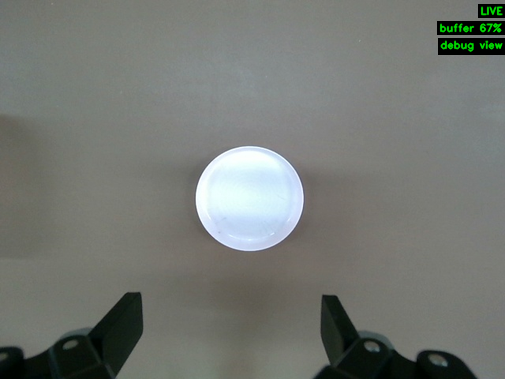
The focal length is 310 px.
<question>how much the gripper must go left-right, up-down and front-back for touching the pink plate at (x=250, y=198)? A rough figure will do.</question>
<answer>right by 0 in, up by 0 in and forward by 15 in</answer>
